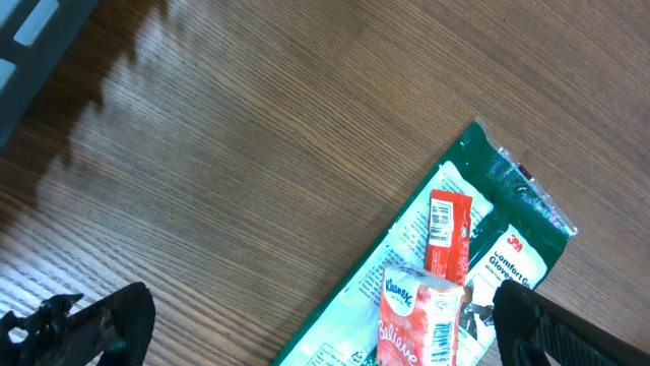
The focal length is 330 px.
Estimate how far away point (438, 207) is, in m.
0.232
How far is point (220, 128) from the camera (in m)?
0.220
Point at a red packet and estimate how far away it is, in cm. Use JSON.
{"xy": [450, 222], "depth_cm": 23.0}
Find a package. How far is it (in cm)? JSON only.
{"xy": [420, 296], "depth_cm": 18.9}
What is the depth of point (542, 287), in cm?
27.8
